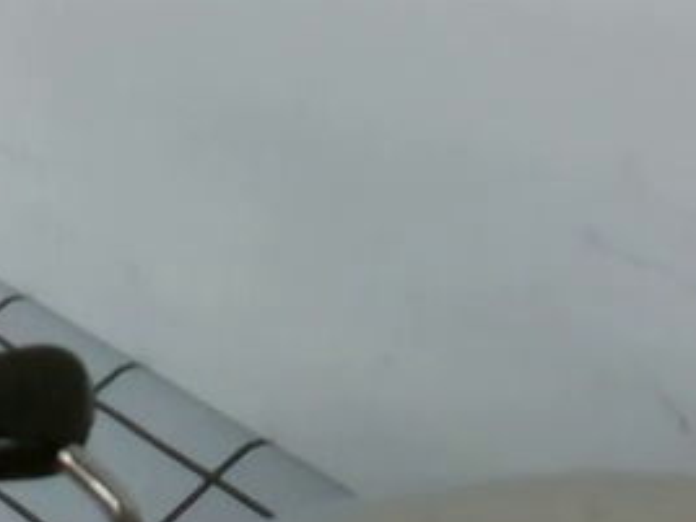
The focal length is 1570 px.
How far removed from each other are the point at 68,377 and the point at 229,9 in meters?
0.149

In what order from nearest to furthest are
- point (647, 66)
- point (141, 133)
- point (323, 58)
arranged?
point (647, 66), point (323, 58), point (141, 133)

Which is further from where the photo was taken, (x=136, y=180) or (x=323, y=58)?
(x=136, y=180)

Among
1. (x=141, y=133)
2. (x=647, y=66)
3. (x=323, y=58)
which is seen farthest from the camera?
(x=141, y=133)

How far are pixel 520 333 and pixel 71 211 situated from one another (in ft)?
0.493

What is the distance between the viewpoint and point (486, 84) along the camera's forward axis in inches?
12.85

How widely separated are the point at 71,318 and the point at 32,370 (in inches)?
9.70

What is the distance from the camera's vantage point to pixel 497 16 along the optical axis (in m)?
0.316

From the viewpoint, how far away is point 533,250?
0.342m

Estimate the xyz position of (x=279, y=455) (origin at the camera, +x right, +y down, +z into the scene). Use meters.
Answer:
(-0.019, 0.054, 0.436)

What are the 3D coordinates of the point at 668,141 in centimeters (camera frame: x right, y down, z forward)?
(5.8, -2.1, 30.6)

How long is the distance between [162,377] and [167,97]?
0.099 meters

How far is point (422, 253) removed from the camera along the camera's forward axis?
0.364 m

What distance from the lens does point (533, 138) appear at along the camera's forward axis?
0.326 metres

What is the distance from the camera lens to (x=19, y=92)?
432 millimetres

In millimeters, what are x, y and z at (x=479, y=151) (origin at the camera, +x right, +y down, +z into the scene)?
(27, -22, 337)

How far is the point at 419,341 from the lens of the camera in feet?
1.248

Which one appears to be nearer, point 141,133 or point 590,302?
point 590,302

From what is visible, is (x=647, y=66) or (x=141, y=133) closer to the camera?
(x=647, y=66)

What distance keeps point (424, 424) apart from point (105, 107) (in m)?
0.116

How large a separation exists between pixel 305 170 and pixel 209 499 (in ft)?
0.335

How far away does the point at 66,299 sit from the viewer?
0.471 meters

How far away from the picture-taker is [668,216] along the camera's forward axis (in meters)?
0.315
